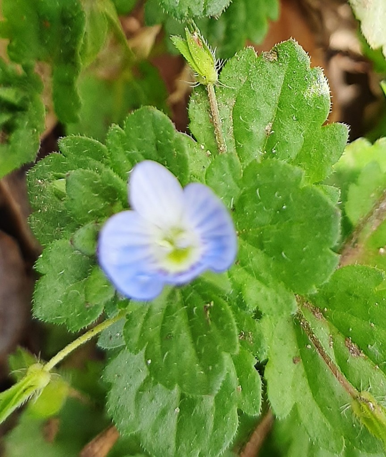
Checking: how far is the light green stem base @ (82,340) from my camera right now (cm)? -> Approx. 6.9 centimeters.
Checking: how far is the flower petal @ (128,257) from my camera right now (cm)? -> Approx. 5.8 centimeters.
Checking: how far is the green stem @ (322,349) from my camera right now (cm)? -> Approx. 7.5 centimeters.
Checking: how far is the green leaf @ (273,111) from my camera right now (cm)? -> Approx. 7.5 centimeters.
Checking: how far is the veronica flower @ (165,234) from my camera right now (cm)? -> Approx. 6.1 centimeters.
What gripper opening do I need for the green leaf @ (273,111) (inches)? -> Approx. 0.5 inches.
